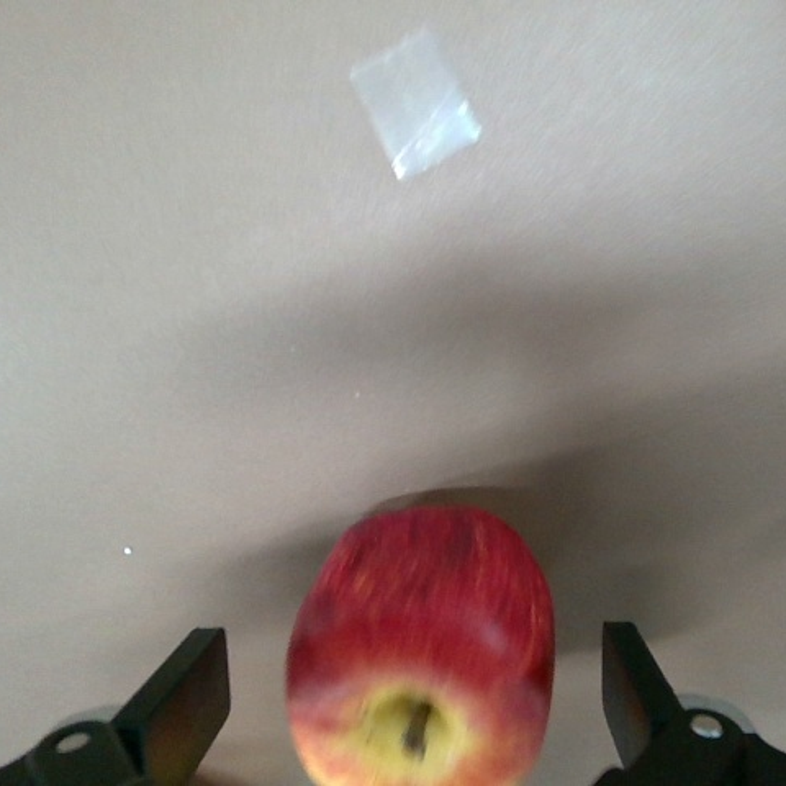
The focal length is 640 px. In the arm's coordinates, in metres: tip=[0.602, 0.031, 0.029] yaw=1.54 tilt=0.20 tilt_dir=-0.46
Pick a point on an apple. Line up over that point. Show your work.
Apple: at (421, 647)
Where the gripper would land: (418, 639)
Error right in the image ~ 0.005 m
Error up in the image ~ 0.019 m
Image right, in the arm's axes = (cos(yaw), sin(yaw)) = (cos(1.54), sin(1.54)) = (0.031, 1.000)
Image up, in the arm's axes = (-sin(yaw), cos(yaw)) = (-1.000, 0.031)
Move = error right * image right + error up * image up = 0.005 * (0.031, 1.000) + 0.019 * (-1.000, 0.031) = (-0.019, 0.006) m
Goal = tip + move = (0.602, 0.031) + (-0.019, 0.006) = (0.583, 0.037) m
Length of the move = sqrt((-0.019)**2 + 0.006**2) = 0.01992 m
Lined up before moving (within 0.02 m)? 0.01992 < 0.02, so yes
